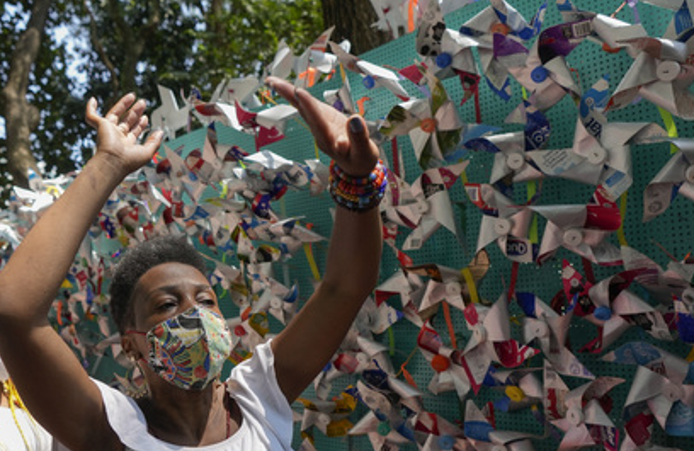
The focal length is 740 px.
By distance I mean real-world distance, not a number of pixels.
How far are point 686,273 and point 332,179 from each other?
84 cm

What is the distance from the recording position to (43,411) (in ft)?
4.58

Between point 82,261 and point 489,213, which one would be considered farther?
point 82,261

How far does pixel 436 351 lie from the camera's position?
227 cm

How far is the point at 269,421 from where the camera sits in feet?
5.54

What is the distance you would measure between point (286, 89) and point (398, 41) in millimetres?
1075

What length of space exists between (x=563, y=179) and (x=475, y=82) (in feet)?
1.24

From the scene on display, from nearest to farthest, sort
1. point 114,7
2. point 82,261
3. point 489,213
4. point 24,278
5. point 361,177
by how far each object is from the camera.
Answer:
point 24,278 < point 361,177 < point 489,213 < point 82,261 < point 114,7

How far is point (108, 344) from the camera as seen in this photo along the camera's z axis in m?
4.24

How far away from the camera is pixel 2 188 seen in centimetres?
1360

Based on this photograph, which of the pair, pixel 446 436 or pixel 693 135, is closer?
pixel 693 135

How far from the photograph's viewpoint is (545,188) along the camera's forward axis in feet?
6.66

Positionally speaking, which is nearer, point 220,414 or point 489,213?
point 220,414

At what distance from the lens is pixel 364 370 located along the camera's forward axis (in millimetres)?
2546

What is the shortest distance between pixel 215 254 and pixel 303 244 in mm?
808

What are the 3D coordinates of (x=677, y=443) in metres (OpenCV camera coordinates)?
(0.83, 0.54, 1.76)

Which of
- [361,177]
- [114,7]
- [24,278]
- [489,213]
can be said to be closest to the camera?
[24,278]

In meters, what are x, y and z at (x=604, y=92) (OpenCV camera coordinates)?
(0.64, -0.33, 1.81)

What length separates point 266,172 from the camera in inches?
106

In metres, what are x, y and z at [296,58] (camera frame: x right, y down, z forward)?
(-0.19, -0.63, 2.88)

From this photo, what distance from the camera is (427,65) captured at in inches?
84.0

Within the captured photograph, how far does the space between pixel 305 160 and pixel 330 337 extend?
1223 mm

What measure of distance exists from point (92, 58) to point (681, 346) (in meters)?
15.0
